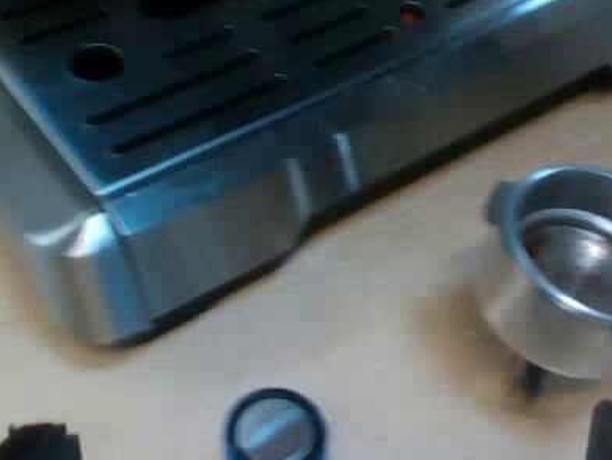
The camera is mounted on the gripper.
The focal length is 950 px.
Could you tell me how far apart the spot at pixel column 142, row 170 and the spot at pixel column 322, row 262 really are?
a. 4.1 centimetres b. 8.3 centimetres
b

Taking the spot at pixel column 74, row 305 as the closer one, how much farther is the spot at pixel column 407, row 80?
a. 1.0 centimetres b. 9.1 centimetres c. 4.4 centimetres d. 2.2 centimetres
c

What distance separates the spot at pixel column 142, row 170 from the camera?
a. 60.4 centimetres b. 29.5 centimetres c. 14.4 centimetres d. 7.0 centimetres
b

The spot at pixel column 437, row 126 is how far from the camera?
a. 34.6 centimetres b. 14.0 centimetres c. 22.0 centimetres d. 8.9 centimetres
a

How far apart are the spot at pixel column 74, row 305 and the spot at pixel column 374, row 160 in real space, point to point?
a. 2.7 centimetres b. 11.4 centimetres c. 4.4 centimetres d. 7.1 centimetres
b

